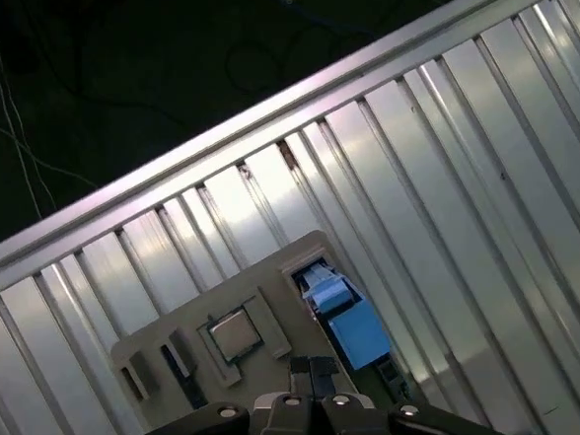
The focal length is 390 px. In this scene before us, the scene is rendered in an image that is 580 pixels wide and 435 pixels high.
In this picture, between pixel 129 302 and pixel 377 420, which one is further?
pixel 129 302

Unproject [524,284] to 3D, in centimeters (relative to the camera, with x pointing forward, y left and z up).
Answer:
(34.5, -20.7, -5.9)

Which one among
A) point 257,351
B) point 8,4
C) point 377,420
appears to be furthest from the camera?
point 8,4

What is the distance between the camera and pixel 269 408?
113 millimetres

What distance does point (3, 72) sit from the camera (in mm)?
1169

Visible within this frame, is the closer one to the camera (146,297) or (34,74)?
(146,297)

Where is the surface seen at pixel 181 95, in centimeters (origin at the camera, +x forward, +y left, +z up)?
(118.5, 33.0, 37.0)

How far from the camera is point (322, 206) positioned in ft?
1.128

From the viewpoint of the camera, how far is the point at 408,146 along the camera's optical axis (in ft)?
1.146

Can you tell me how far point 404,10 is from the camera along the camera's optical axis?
123.2 cm

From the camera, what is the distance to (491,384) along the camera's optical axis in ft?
1.113

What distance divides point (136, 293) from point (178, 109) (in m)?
0.957

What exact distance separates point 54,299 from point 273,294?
0.624 ft

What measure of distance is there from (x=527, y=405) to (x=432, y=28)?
0.345m

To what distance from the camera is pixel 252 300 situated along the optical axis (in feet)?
1.052

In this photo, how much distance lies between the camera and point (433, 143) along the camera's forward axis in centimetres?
35.1

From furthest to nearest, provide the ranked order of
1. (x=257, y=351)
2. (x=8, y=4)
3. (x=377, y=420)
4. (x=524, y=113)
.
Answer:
(x=8, y=4) > (x=524, y=113) > (x=257, y=351) > (x=377, y=420)

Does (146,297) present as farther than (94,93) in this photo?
No

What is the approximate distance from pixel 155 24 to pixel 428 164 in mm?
1129

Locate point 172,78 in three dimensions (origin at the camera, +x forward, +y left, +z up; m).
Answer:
(1.185, 0.357, 0.422)

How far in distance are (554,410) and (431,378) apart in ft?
0.372

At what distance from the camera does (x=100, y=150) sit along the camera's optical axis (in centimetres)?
117.3

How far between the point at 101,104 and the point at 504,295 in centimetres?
120.0
